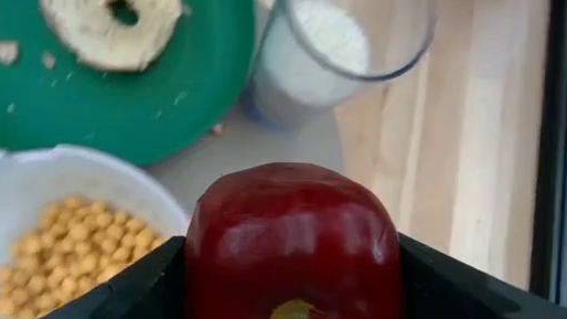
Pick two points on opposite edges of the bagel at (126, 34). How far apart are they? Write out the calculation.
Real size ≈ 8.6 cm
Edge pixels: (56, 34), (171, 34)
Size in pixels = 171 - 56 = 115 px
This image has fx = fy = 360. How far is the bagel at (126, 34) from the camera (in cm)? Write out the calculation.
Distance from the camera = focal length · real size / size in pixels = 360 · 8.6 / 115 = 26.9 cm
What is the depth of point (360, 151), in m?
0.346
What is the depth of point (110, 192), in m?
0.239
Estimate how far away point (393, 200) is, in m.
0.348
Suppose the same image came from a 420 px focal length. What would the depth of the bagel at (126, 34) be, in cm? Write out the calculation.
Distance from the camera = focal length · real size / size in pixels = 420 · 8.6 / 115 = 31.4 cm
